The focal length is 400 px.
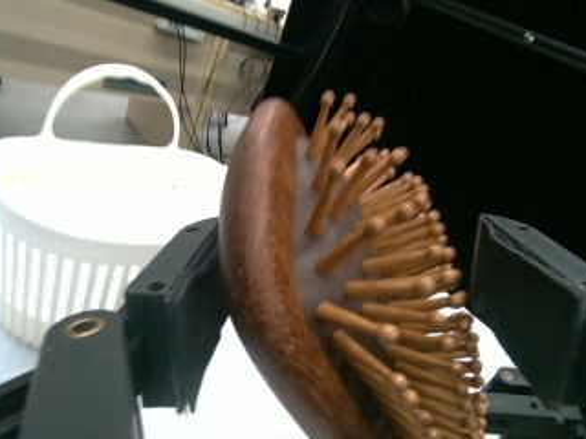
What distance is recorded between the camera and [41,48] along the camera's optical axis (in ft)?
3.934

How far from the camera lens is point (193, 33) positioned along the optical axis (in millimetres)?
1405

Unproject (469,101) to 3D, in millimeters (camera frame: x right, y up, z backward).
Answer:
(566, 378, -1238)

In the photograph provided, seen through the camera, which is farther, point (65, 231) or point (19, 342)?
point (19, 342)

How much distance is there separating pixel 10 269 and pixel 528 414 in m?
0.272

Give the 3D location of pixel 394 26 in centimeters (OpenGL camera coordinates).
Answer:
(36.4, 69.1, -139.3)

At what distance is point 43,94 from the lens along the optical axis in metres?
1.879

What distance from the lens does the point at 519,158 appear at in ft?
3.796

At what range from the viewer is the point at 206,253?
81 millimetres

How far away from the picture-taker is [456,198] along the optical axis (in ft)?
4.331

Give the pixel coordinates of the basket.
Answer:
(61, 227)

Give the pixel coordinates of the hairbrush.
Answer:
(281, 310)

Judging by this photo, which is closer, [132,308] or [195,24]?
[132,308]

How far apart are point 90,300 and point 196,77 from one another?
145.4 cm

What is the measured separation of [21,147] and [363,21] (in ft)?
4.512

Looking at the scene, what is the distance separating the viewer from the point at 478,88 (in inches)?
47.62

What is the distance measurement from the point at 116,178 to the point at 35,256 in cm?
10.3

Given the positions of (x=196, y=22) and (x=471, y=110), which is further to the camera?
(x=471, y=110)

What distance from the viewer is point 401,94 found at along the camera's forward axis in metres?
1.426
